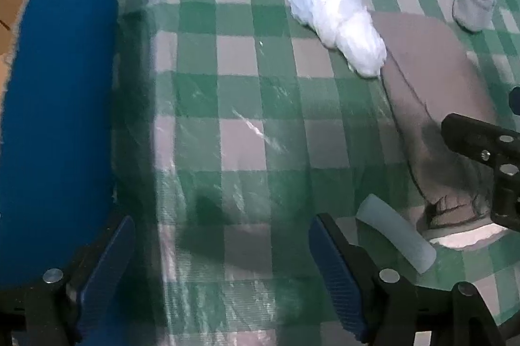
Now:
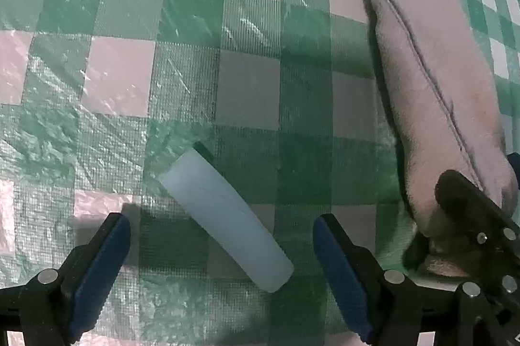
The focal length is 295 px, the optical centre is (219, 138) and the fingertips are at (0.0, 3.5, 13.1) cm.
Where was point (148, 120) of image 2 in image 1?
[351, 168]
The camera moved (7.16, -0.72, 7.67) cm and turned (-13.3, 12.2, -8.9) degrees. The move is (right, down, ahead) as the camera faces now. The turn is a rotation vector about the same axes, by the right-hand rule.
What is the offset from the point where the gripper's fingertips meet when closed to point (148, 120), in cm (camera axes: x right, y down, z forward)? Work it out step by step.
Same point in image 1: (351, 168)
Lens distortion: too large to triangulate
Estimated depth ≈ 11.1 cm
Right of the camera = (x − centre x) × depth ÷ focal length = (148 − 219) × 11.1 ÷ 295 = -2.7 cm
Down from the camera = (y − centre y) × depth ÷ focal length = (120 − 138) × 11.1 ÷ 295 = -0.7 cm
Offset = (right, down, depth) − fingertips = (-2.7, -0.7, 11.1) − (0.0, 3.5, 13.1) = (-2.7, -4.2, -2.0) cm
Would closing now pinch that exact spot? no
